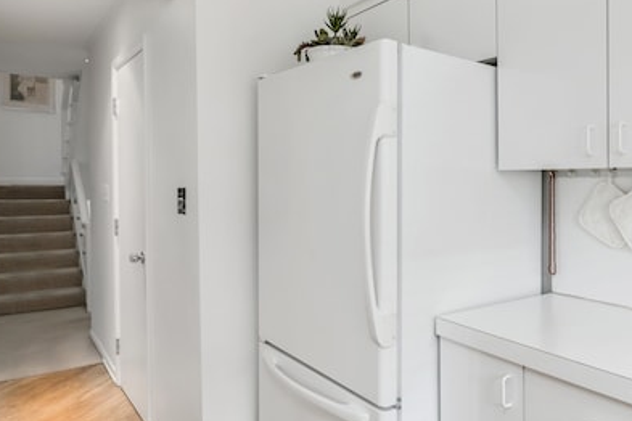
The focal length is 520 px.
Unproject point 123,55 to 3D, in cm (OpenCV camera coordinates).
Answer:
(-113, -93, 318)

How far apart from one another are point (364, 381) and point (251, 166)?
109 centimetres

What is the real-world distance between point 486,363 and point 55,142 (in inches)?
308

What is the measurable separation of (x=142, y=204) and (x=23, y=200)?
5179 mm

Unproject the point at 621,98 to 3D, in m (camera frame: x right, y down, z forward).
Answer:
(0.90, -0.33, 1.45)

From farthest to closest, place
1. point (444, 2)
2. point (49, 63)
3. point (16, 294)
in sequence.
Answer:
point (16, 294) > point (49, 63) > point (444, 2)

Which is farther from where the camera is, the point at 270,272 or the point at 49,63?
the point at 49,63

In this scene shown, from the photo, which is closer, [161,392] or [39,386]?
[161,392]

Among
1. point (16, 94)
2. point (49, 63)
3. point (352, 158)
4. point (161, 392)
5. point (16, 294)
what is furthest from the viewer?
point (16, 94)

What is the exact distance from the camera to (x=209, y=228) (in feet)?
7.35

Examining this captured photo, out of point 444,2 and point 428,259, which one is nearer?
point 428,259

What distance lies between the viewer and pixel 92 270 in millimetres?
4593

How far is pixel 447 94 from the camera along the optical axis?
65.9 inches

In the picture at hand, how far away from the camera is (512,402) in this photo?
1414 mm

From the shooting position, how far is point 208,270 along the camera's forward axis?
2.24m

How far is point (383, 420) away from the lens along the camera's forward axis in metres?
1.58

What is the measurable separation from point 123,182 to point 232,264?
1419 mm

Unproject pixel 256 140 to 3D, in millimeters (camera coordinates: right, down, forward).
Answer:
(-254, -310, 2316)

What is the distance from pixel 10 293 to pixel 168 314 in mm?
4117

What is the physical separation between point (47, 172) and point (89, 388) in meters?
5.13

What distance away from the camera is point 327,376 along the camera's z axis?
5.94ft

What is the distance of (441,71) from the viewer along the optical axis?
1.65m

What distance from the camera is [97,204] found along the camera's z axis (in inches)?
167
